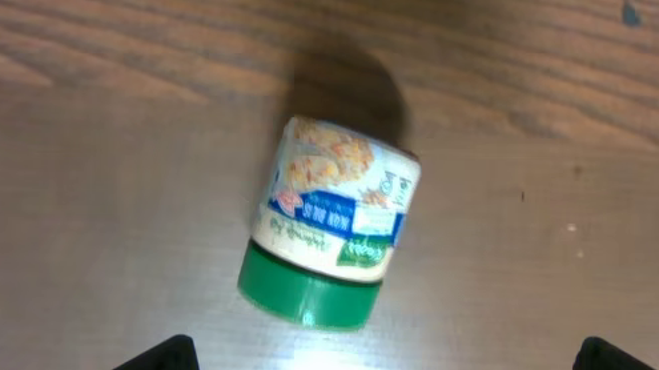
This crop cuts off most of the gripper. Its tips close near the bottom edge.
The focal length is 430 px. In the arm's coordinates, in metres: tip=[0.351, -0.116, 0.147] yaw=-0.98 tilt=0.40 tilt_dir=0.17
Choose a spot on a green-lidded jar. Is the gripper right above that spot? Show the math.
Green-lidded jar: at (330, 216)
Where the gripper would land: (345, 271)
Offset right in the picture ≈ -0.006 m
Offset up in the picture ≈ 0.023 m
Picture right, in the arm's axes = (cos(yaw), sin(yaw)) = (cos(-0.98), sin(-0.98)) = (0.557, -0.830)
Picture up, in the arm's axes = (-sin(yaw), cos(yaw)) = (0.830, 0.557)
Move = offset right * picture right + offset up * picture up = -0.006 * (0.557, -0.830) + 0.023 * (0.830, 0.557) = (0.016, 0.018) m
New position = tip + move = (0.351, -0.116) + (0.016, 0.018) = (0.367, -0.098) m
Distance to move = sqrt(0.016^2 + 0.018^2) = 0.024 m
Lined up (within 0.02 m)? 0.024 >= 0.02, so no
